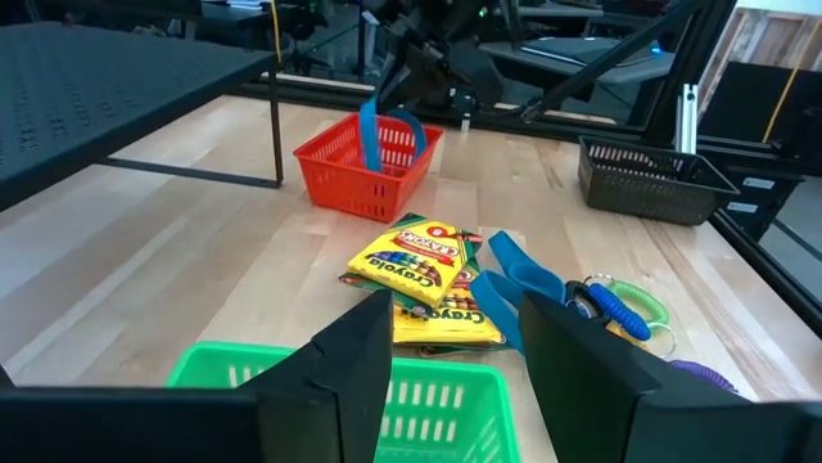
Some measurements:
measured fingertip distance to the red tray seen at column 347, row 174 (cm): 28.3
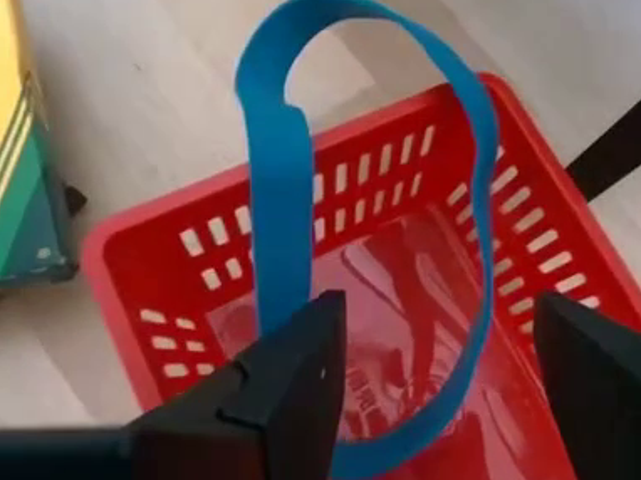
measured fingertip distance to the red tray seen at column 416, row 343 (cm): 7.8
